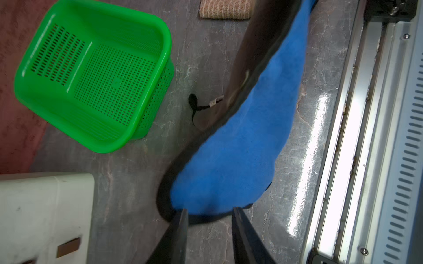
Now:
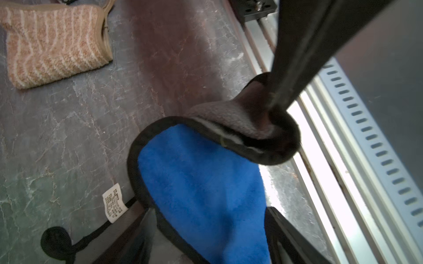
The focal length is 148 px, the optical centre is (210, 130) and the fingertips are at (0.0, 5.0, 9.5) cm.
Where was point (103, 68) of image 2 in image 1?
[244, 21]
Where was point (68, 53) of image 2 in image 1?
[233, 5]
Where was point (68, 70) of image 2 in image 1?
[227, 15]
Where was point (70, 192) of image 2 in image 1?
[203, 82]
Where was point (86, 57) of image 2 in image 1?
[240, 10]
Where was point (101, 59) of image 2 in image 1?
[247, 15]
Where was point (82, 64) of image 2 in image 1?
[235, 14]
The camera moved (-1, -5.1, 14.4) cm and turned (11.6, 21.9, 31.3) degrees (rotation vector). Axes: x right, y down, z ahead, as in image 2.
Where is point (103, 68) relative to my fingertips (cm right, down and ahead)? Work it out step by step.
Same point in image 1: (244, 21)
Lens distortion: small, but non-square pixels can throw off triangulation
Estimated depth ≈ 22.6 cm
Right of the camera ≈ -16.3 cm
Down from the camera ≈ -8.9 cm
From the fingertips = (right, down, depth) - fingertips = (-16.3, -8.9, 22.6) - (0.0, 5.0, 9.5) = (-16.3, -13.9, 13.1) cm
Between the fingers? no
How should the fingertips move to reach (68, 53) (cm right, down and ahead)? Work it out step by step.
Same point in image 1: (233, 5)
Lens distortion: small, but non-square pixels can throw off triangulation
Estimated depth ≈ 20.0 cm
Right of the camera ≈ -19.2 cm
Down from the camera ≈ -9.9 cm
From the fingertips = (right, down, depth) - fingertips = (-19.2, -9.9, 20.0) - (0.0, 5.0, 9.5) = (-19.2, -14.9, 10.5) cm
Between the fingers? no
